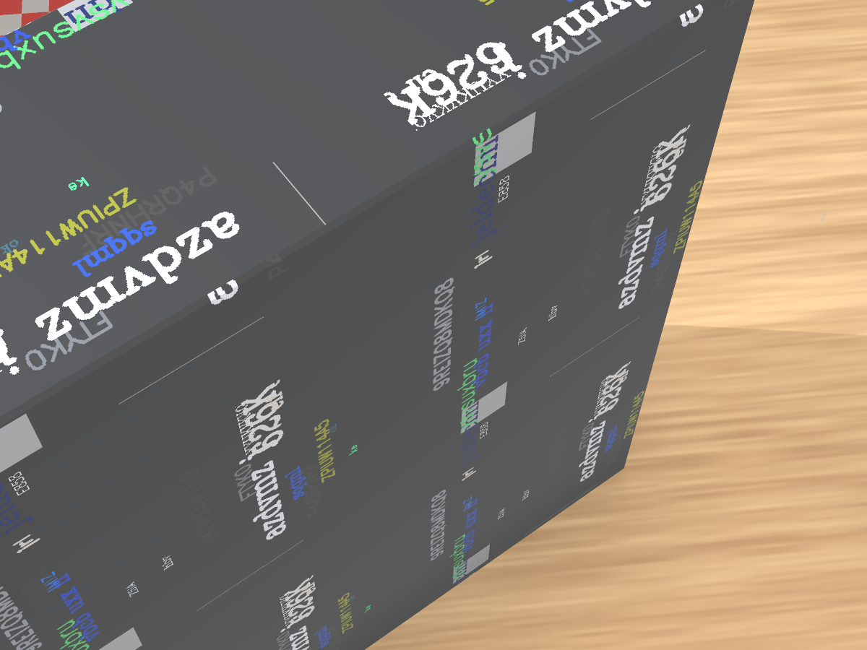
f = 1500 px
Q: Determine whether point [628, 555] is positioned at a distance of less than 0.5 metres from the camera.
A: Yes.
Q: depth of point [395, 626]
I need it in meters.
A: 0.378
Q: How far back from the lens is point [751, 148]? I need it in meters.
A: 0.457
